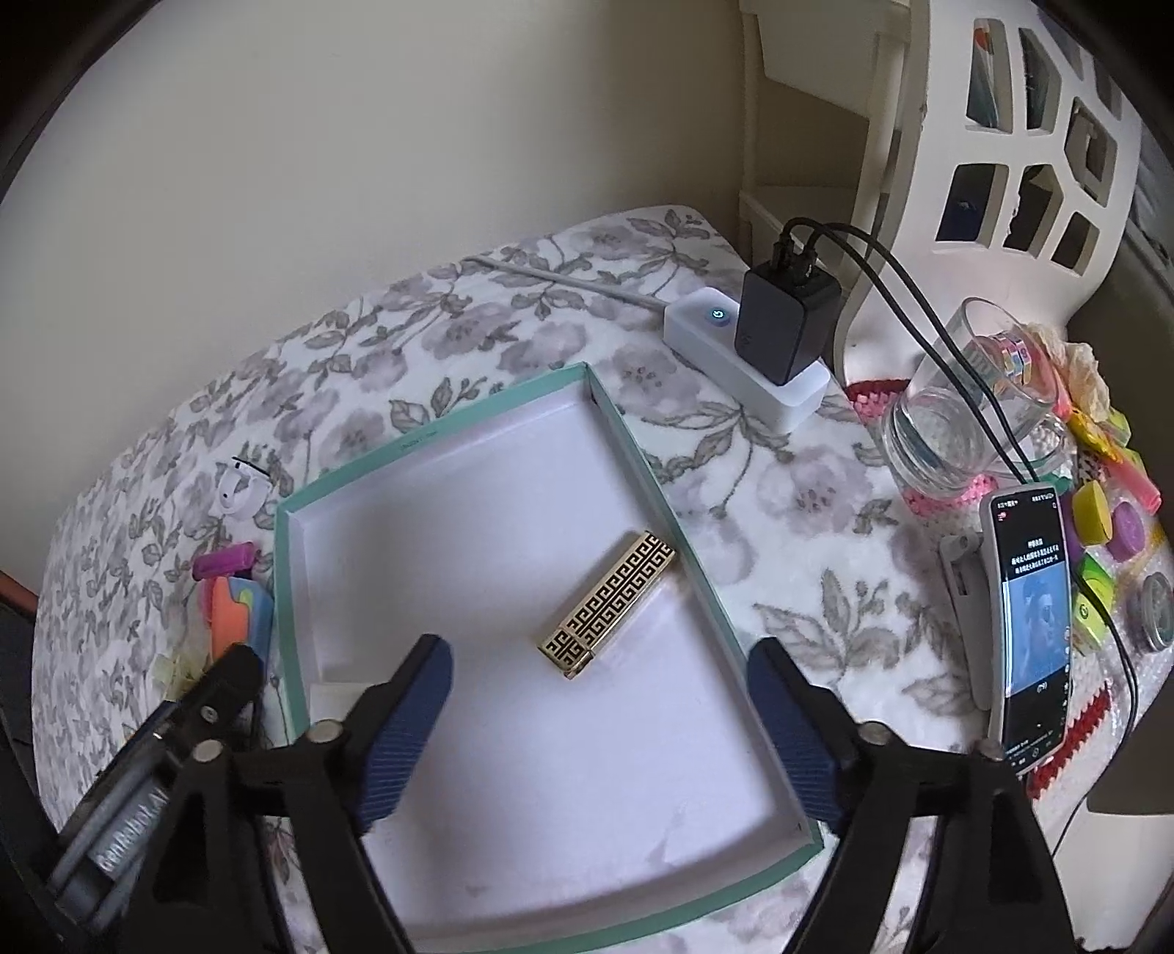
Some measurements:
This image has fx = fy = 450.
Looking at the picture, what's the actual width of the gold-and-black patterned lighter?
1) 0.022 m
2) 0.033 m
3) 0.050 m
1)
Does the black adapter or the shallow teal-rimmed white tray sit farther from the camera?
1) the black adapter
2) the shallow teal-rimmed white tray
2)
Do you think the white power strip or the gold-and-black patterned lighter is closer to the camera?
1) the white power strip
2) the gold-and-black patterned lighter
2)
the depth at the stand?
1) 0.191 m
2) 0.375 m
1)
